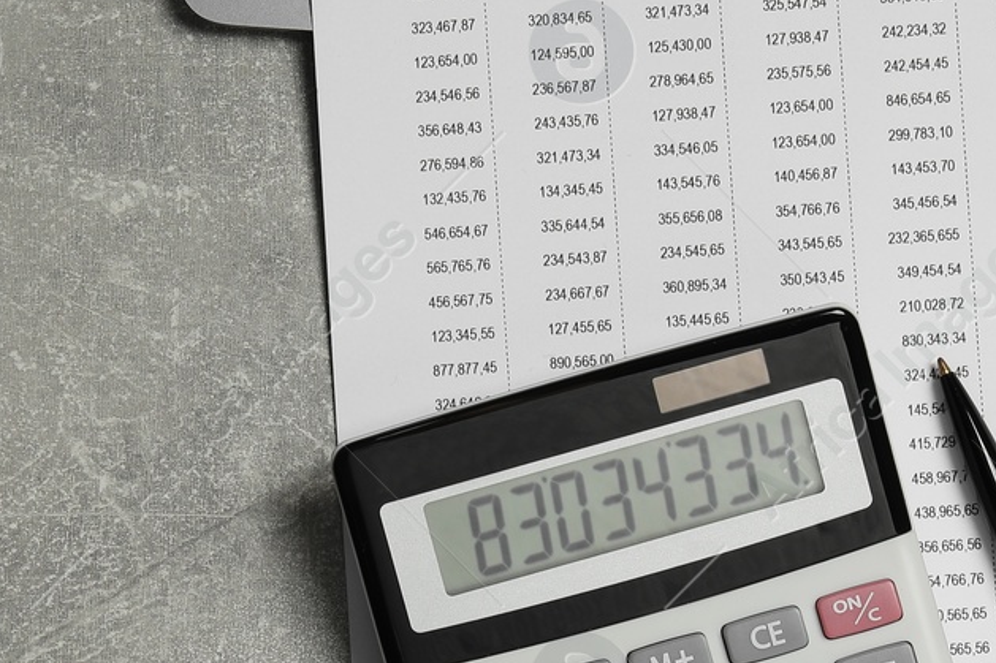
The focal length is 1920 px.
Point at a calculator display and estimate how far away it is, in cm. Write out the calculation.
Position in the image: (624, 496)
Opposite edges: (437, 551), (811, 445)
Apparent size = √((811 − 437)² + (551 − 445)²) = 389 px
True size ≈ 7.5 cm
Distance = focal length × true size ÷ apparent size = 1920 × 7.5 ÷ 389 = 37.0 cm
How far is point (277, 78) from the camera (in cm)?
39.9
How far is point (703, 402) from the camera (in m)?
0.370
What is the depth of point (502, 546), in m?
0.368
